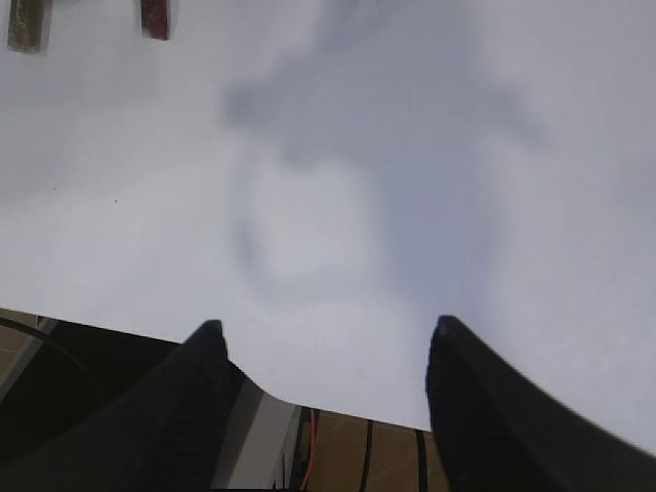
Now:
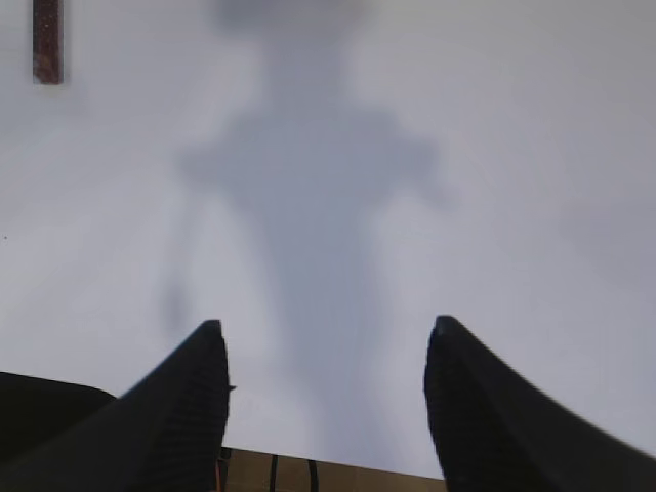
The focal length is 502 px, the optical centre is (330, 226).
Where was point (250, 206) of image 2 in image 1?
[359, 168]
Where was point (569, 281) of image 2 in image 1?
out of view
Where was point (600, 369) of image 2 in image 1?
out of view
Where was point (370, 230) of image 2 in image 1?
[492, 193]
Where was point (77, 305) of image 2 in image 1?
[187, 269]
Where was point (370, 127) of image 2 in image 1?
[498, 73]
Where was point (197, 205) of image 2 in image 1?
[302, 167]
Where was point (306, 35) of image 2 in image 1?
out of view
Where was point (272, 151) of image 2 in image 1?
[383, 105]
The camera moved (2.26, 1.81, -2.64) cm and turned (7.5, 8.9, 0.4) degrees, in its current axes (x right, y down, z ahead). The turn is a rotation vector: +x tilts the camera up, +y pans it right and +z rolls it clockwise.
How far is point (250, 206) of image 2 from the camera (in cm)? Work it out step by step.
Match in image 1: (359, 168)
Lens distortion: small
With the camera's turn undone = (359, 168) rotated by (-7.5, -8.9, -0.4) degrees = (281, 234)
Parallax in x = 281 - 250 = 31 px
Pixels from centre = 281 - 330 = -49 px
Depth = (focal length · move right - pixels from centre · move ahead) / parallax = (502 · 2.26 - (-49) · (-2.64)) / 31 = (1134.52 - 129.36) / 31 = 1005.16 / 31 = 32.4 cm
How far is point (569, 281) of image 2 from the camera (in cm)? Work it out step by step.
Match in image 1: out of view, so can't triangulate
Depth by eye ≈ 36.2 cm
